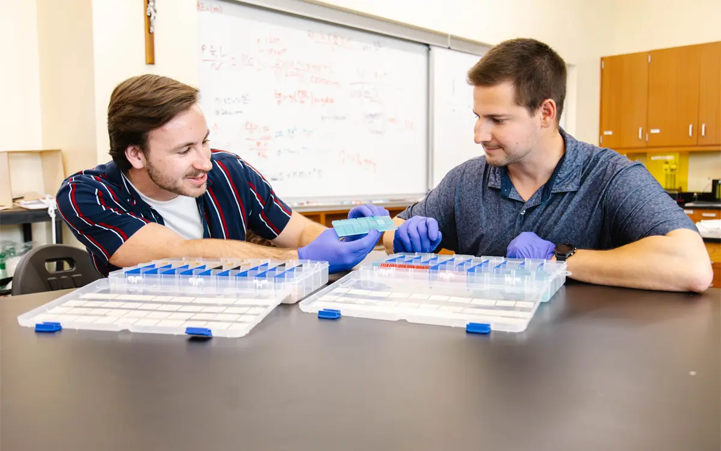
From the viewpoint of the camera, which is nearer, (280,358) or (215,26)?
(280,358)

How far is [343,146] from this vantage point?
3477mm

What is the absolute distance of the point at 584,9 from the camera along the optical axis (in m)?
5.11

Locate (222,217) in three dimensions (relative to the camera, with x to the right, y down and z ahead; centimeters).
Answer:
(-40, -2, 166)

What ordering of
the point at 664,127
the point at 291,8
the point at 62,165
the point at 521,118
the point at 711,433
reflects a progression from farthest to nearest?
the point at 664,127
the point at 291,8
the point at 62,165
the point at 521,118
the point at 711,433

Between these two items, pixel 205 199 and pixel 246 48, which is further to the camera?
pixel 246 48

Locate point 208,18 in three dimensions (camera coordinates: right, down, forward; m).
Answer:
(-0.74, -1.01, 2.78)

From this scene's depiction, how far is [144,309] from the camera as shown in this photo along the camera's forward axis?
0.86 m

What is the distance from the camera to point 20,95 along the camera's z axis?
8.55ft

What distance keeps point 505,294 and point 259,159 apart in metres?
2.35

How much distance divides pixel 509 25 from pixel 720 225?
231 centimetres

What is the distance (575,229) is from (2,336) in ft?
4.08

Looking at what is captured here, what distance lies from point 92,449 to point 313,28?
306 cm

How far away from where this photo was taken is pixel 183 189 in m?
1.50

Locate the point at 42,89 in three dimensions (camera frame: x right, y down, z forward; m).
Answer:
(-1.47, -0.63, 2.65)

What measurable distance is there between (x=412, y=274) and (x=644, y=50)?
5.10 m

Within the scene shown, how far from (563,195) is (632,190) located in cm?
18

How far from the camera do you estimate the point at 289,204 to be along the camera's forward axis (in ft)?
10.5

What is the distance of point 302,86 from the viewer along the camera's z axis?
321cm

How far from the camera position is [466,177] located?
169cm

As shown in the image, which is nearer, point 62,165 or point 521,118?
point 521,118

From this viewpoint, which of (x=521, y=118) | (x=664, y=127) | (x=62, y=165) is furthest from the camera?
(x=664, y=127)

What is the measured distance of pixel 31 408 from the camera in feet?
1.80
